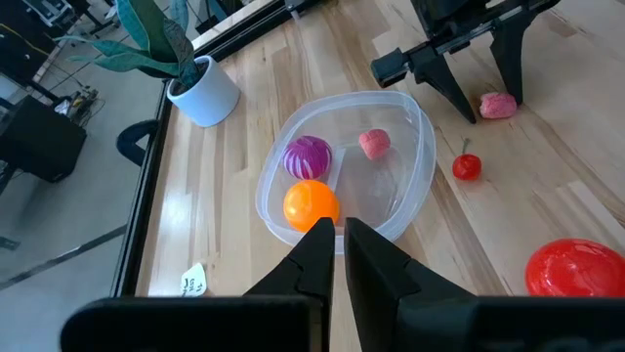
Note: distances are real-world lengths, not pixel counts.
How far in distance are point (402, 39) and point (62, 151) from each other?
3.580m

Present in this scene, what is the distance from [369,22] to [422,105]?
20.6 cm

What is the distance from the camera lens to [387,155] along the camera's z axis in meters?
0.331

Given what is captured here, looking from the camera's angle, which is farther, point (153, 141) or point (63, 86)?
point (63, 86)

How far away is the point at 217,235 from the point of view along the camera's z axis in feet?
1.264

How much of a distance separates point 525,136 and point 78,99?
4.416 metres

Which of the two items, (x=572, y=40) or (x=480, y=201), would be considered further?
(x=572, y=40)

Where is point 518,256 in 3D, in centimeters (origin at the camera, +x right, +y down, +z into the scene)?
(14.9, 5.7, 22.9)

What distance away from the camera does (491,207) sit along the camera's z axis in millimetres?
256

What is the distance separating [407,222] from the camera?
0.921ft

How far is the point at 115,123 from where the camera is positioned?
3.157 m

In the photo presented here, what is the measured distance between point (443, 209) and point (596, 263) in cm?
10.7

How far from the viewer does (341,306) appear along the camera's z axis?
26.9 centimetres

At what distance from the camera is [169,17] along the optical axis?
16.00 inches

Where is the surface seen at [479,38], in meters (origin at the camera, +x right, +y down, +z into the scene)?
(0.188, -0.160, 0.358)

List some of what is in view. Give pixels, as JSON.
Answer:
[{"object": "tupperware", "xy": [415, 167]}]

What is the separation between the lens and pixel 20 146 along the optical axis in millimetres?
2678
